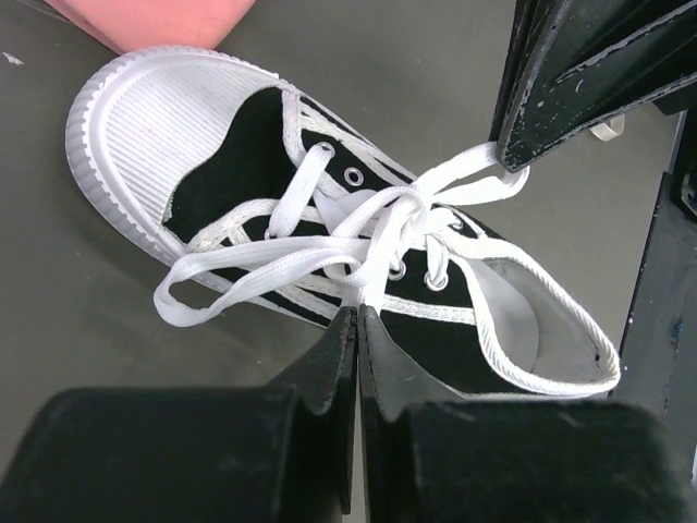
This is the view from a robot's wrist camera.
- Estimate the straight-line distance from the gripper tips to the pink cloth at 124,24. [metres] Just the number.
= 0.152
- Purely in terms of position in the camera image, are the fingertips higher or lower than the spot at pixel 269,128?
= lower
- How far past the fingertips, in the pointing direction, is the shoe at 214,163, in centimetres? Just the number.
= 4.9
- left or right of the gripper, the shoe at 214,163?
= left
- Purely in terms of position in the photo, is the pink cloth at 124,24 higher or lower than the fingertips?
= higher
